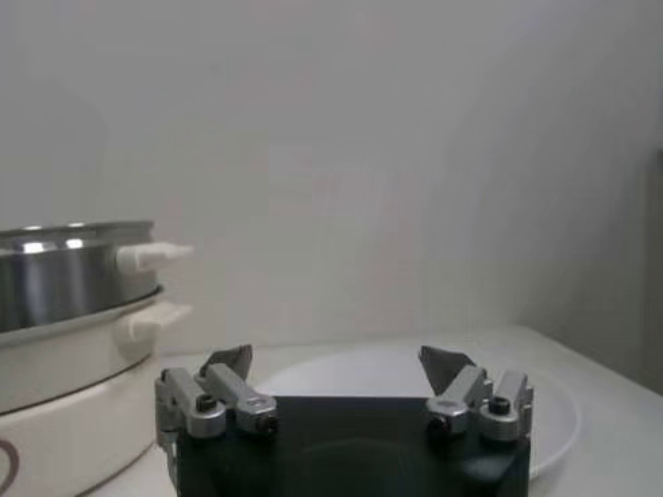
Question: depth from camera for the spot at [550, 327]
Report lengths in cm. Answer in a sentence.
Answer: In camera coordinates, the spot at [550, 327] has a depth of 76.9 centimeters.

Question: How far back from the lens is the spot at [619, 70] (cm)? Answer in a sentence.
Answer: The z-distance from the camera to the spot at [619, 70] is 72.9 centimeters.

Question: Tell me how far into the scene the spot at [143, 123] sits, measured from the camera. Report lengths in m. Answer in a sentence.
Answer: From the viewpoint of this photo, the spot at [143, 123] is 0.705 meters away.

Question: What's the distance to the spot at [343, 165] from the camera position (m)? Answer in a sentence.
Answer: The depth of the spot at [343, 165] is 0.722 meters.

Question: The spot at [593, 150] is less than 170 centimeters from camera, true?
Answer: Yes.

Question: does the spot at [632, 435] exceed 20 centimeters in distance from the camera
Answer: Yes.

